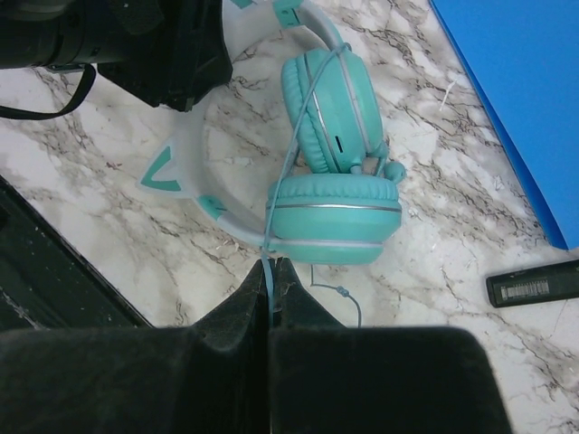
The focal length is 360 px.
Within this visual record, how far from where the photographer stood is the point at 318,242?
211mm

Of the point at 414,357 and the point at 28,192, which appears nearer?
the point at 414,357

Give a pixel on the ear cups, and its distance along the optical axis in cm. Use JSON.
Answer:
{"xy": [335, 206], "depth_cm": 20.1}

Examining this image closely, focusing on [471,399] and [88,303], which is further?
[88,303]

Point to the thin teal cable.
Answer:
(269, 280)

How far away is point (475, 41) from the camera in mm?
270

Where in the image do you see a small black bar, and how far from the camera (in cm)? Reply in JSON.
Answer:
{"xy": [534, 283], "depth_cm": 25.7}

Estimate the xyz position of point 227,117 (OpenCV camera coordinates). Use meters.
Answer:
(-0.054, -0.085, 0.293)

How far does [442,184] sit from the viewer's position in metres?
0.277

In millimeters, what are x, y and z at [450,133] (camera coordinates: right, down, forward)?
(124, -68, 277)

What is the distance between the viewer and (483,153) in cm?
27.4

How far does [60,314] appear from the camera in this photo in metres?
0.303

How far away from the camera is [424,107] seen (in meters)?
0.279

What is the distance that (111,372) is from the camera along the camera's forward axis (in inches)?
1.23

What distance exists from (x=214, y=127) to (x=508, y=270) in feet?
0.854

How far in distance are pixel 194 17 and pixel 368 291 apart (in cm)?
22.1

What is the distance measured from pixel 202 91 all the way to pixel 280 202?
10.5 cm

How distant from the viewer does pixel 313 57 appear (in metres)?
0.216

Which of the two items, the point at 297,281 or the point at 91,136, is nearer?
the point at 297,281

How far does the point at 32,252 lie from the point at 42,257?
11mm
